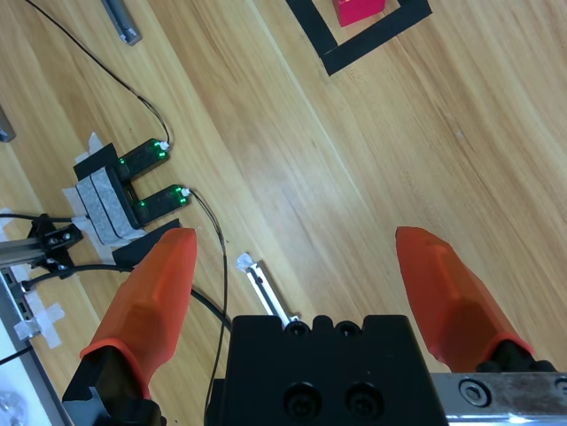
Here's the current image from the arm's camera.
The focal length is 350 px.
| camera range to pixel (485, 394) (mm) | 74 |
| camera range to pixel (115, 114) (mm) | 366 |
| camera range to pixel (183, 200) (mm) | 345 |
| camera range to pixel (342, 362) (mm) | 72 |
